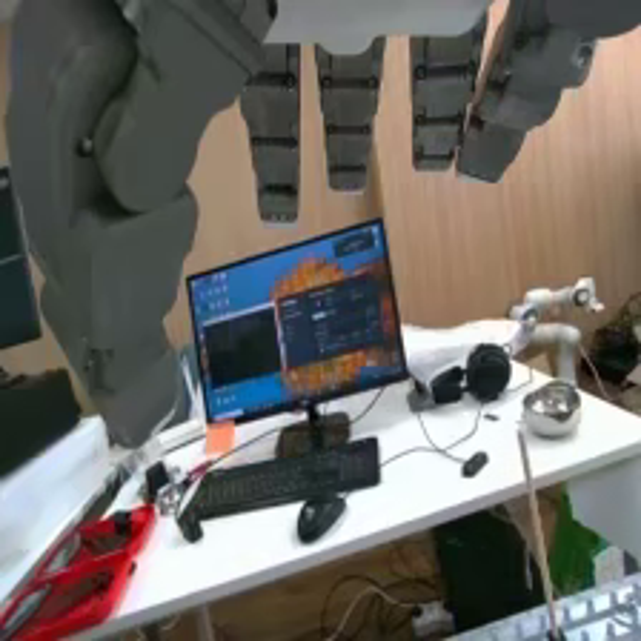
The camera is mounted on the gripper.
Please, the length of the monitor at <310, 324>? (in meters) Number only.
0.540
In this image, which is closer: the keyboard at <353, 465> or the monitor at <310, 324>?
keyboard
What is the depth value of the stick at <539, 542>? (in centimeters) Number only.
30.8
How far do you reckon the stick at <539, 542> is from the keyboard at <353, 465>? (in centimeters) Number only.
56.9
